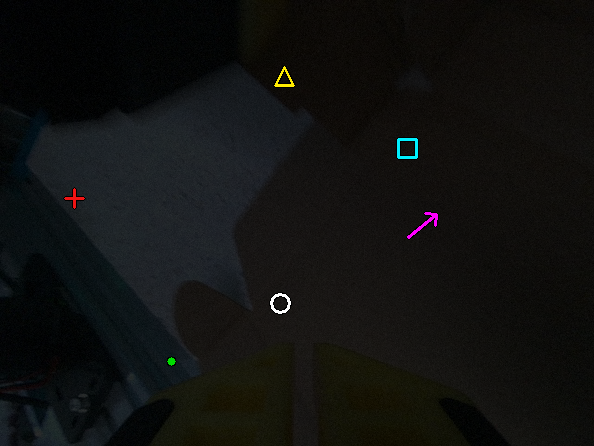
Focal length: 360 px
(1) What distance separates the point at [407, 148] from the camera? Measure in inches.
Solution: About 7.3 inches.
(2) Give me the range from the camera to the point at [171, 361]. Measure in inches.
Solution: Estimated at 9.8 inches.
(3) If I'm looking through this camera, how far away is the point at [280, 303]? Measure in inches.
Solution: Looks like 8.2 inches.
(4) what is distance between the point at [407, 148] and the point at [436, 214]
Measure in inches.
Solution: It comes to 1.5 inches.
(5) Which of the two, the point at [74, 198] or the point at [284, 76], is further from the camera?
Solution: The point at [74, 198], I'd say.
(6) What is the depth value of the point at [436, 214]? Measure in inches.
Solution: About 6.7 inches.
